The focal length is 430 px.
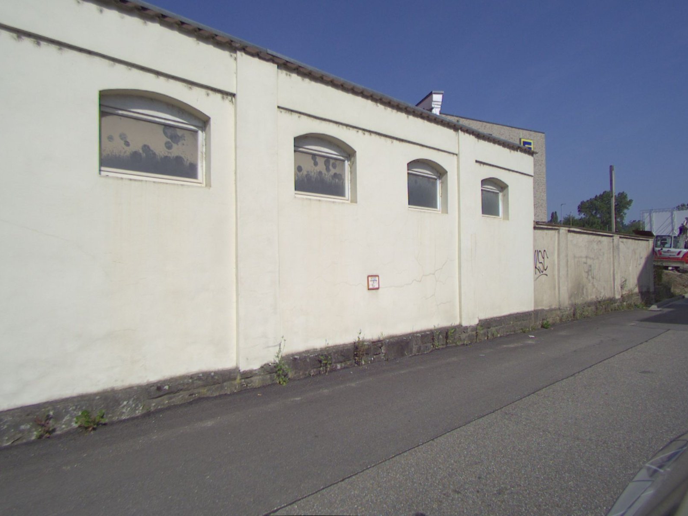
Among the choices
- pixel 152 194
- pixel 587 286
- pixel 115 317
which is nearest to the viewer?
pixel 115 317

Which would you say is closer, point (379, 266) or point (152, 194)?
point (152, 194)

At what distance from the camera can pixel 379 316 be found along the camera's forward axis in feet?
21.7

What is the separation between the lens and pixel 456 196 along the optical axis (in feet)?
26.6

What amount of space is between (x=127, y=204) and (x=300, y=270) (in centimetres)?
229

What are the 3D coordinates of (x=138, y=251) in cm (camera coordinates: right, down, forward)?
(-207, -7, 416)

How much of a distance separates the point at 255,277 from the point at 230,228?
636 mm

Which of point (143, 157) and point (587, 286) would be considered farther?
point (587, 286)

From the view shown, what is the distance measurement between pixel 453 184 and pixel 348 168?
100 inches

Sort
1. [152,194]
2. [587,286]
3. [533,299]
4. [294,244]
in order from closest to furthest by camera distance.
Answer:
[152,194] < [294,244] < [533,299] < [587,286]

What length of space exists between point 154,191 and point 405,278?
421 cm

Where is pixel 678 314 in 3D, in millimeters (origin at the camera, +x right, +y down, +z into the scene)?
(9673, 1564, 13088)

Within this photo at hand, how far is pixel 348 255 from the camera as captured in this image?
619cm

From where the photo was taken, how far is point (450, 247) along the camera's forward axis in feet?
26.3

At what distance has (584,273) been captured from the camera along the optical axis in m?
12.5

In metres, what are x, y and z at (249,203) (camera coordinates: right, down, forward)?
(-1.13, -0.62, 5.01)

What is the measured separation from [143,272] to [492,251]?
699 centimetres

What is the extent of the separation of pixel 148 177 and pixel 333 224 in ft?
8.33

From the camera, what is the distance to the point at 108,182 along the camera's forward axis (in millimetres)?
3970

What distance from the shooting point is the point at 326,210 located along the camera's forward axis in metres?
5.95

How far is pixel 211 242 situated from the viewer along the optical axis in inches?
185

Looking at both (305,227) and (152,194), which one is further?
(305,227)

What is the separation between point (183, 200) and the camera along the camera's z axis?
14.8ft
